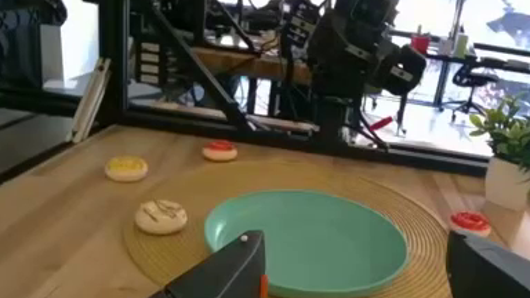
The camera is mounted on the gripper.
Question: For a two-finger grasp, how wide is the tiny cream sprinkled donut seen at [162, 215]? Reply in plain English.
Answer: 0.050 metres or so.

